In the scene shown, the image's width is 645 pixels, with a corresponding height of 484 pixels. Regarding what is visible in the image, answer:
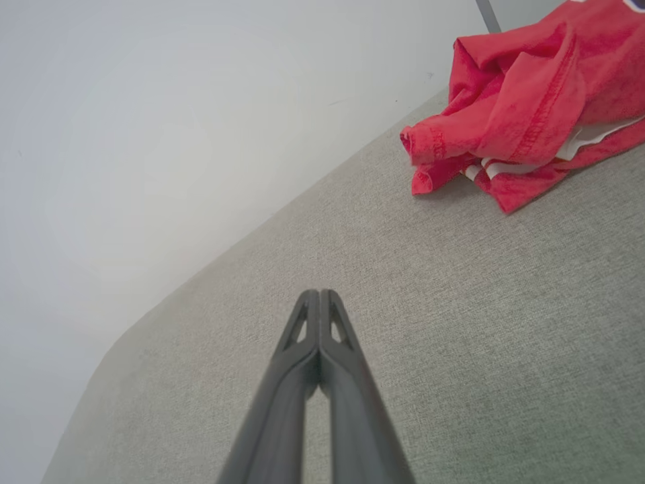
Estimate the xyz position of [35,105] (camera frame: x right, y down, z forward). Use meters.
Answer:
(-0.489, -0.233, 0.557)

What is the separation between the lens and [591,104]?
16.7cm

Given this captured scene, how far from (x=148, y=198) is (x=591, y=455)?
2.404 ft

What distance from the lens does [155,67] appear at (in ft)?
1.78

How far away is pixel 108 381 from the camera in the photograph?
0.50 meters

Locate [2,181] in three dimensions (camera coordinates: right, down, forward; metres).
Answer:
(-0.600, -0.115, 0.600)

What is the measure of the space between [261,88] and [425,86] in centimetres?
27.7

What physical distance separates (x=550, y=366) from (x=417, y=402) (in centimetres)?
6.5

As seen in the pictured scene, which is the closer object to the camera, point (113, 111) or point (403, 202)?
point (403, 202)

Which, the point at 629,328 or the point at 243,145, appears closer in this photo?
the point at 629,328

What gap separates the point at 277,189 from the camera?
677 mm

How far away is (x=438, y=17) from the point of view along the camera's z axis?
1.726ft

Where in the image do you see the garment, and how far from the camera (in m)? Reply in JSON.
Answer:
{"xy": [532, 88], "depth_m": 0.171}

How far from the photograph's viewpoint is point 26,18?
0.49 metres

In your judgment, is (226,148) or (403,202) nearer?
(403,202)

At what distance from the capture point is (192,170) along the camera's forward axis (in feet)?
2.11

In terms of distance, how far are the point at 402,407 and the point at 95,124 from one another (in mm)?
675

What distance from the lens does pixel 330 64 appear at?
556 millimetres
